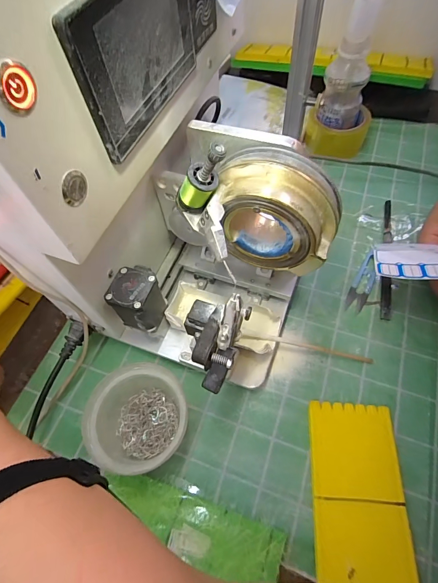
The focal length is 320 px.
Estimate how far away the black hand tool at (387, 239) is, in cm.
43.7
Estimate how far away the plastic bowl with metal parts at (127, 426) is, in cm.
33.1
